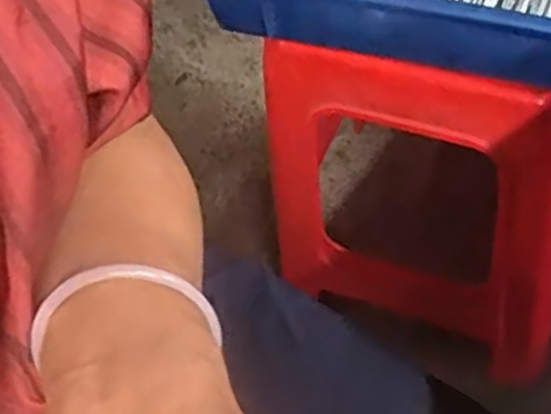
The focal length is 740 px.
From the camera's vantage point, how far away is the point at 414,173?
3.671 ft

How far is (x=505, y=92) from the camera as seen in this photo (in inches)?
21.29

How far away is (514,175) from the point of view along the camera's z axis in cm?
61.0

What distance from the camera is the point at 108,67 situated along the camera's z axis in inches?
11.18

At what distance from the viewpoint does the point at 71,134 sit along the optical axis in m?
0.268

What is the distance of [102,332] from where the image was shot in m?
0.257

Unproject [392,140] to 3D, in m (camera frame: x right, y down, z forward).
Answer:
(0.182, -0.103, 1.123)

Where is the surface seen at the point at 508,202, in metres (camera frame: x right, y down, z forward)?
(0.208, -0.005, 0.641)

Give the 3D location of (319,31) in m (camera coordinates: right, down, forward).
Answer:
(0.035, -0.136, 0.570)

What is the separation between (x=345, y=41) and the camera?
1.868ft

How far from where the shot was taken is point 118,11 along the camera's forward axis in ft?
0.955

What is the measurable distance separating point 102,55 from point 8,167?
0.060m

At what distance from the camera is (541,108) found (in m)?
0.540
